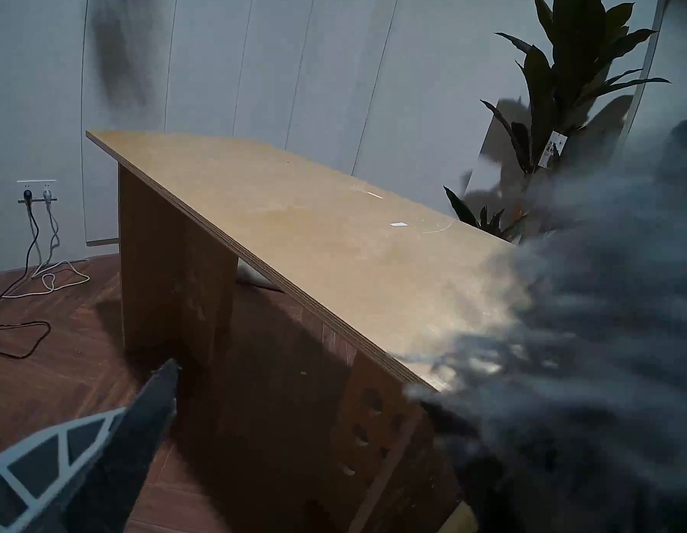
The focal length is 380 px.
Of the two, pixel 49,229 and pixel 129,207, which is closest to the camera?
pixel 129,207

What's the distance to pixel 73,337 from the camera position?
~1.26m

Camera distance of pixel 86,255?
~1.81m

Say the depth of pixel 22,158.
~1.40m

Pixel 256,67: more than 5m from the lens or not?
no

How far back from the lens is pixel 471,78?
~1.80m

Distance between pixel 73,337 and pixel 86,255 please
~0.73m

